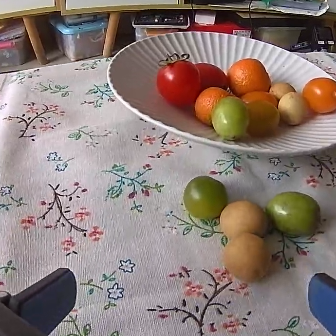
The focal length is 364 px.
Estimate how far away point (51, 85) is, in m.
0.34
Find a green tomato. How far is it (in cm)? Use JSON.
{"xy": [206, 196], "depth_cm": 22.0}
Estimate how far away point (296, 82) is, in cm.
33.5
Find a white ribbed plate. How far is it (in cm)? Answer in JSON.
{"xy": [135, 77], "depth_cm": 29.0}
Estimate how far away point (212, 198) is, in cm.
22.0
